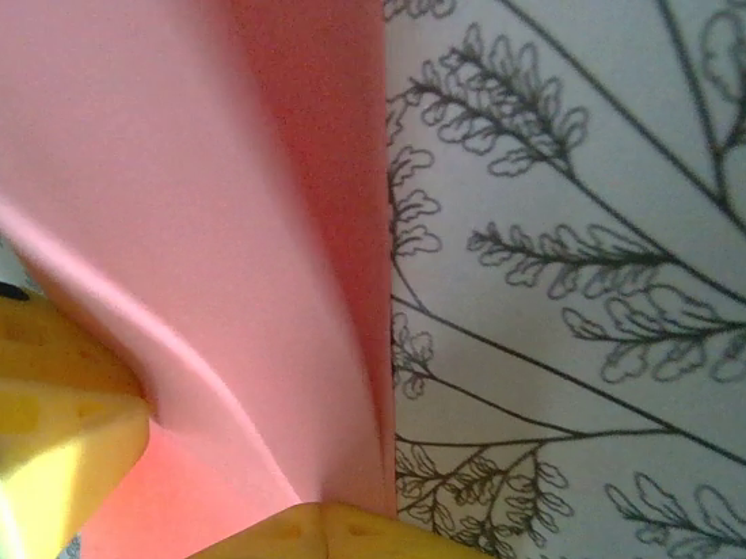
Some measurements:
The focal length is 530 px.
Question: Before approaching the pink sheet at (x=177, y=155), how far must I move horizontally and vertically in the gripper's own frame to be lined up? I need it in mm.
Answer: left: 23 millimeters, up: 61 millimeters

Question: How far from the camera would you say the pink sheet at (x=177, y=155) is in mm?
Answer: around 79 millimeters

